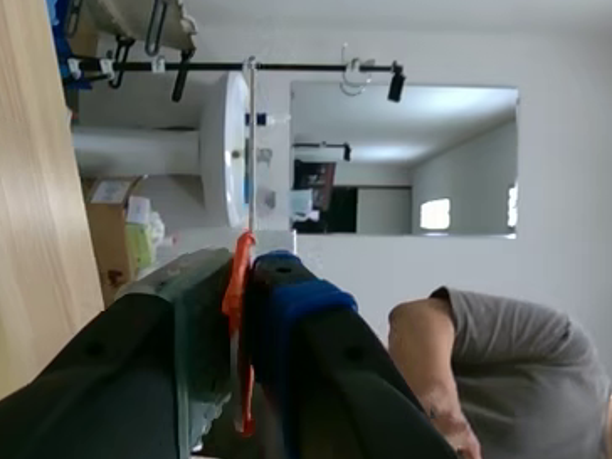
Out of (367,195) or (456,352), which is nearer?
(456,352)

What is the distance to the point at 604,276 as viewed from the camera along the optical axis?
104.84 inches

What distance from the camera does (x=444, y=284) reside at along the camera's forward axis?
2686mm

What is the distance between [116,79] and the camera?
2.366 m

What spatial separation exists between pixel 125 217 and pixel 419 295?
126.5cm

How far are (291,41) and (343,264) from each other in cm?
91.9

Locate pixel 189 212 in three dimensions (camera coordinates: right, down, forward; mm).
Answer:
(-418, -58, 2360)

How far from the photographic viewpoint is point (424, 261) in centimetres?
268.8

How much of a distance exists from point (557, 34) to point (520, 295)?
3.452 ft

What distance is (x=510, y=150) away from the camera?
2.695m

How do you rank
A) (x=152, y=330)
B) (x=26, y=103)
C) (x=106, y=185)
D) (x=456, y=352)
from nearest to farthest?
(x=152, y=330), (x=26, y=103), (x=456, y=352), (x=106, y=185)

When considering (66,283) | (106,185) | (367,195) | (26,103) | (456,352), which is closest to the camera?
(26,103)

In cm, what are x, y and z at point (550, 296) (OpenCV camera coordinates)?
(99.9, 27.7, 267.3)

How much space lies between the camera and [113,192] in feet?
6.898

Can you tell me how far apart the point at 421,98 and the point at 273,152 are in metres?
0.646

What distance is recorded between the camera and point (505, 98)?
266.6cm

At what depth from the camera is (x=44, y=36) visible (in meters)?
0.473

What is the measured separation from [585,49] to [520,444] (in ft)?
6.849

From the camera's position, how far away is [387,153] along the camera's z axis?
288.0 centimetres

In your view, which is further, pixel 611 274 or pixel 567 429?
pixel 611 274

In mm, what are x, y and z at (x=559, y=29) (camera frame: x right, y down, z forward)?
(989, -781, 2583)

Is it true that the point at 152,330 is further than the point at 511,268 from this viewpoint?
No

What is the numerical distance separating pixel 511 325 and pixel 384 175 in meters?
1.915
